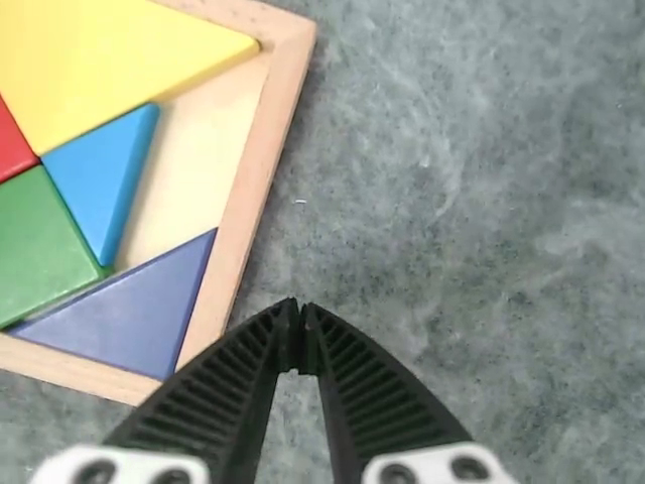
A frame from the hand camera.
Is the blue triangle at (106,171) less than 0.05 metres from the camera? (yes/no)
No
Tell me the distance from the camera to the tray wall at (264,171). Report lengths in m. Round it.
Approx. 0.13 metres
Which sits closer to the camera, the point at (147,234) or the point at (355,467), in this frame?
The point at (355,467)
